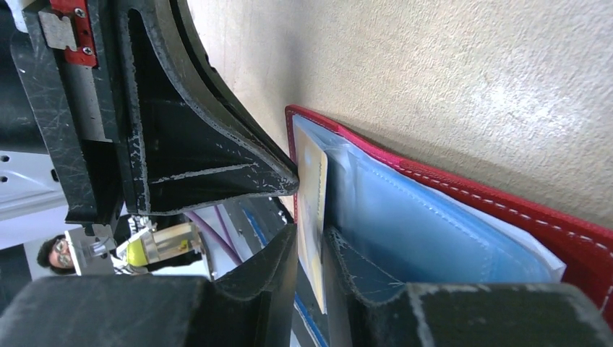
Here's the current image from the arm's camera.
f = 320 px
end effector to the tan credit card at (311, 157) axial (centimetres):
3.0
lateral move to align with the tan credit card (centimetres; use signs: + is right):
0.2
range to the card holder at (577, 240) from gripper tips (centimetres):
10.2
